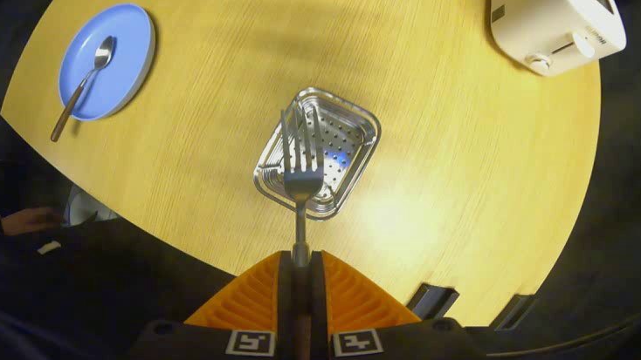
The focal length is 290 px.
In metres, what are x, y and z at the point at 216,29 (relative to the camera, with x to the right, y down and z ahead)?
(-0.139, -0.227, 0.312)

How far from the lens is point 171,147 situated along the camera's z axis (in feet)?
1.086

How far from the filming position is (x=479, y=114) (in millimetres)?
289

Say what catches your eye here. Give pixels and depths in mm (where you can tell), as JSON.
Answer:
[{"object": "white toaster", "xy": [547, 5]}, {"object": "blue plate", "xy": [123, 40], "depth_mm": 310}, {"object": "shiny metal cutlery holder", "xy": [350, 118]}, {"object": "spoon", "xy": [85, 83], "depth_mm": 304}, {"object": "metal fork", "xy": [302, 166]}]

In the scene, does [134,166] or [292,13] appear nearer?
[292,13]

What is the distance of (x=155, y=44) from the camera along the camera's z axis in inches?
12.58

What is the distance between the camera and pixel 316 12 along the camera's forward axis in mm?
297

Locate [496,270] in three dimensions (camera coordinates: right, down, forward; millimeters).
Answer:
(228, 144, 306)

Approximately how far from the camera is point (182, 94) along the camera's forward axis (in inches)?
12.75

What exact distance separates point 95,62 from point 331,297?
1.567ft

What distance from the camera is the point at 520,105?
278 millimetres

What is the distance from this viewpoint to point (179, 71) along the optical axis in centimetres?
32.1

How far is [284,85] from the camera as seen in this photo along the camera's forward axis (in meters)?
0.312

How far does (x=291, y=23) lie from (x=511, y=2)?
0.271m

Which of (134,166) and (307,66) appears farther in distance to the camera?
(134,166)

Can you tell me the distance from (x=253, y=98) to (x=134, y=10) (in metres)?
0.272

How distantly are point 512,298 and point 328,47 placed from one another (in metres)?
0.461
